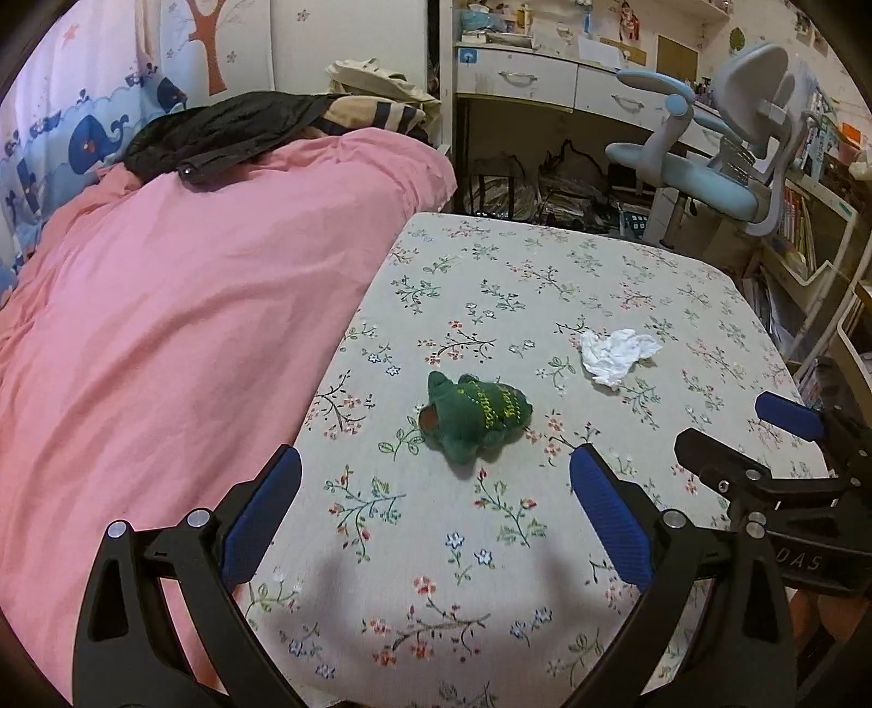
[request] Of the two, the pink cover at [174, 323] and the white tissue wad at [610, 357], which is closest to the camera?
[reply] Comparing the pink cover at [174, 323] with the white tissue wad at [610, 357], the nearer to the camera is the pink cover.
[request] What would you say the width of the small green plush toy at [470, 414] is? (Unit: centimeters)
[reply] Width-wise, the small green plush toy at [470, 414] comes in at 5.4 cm.
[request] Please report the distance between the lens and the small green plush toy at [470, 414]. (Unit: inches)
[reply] Along the camera's viewing axis, the small green plush toy at [470, 414] is 7.2 in out.
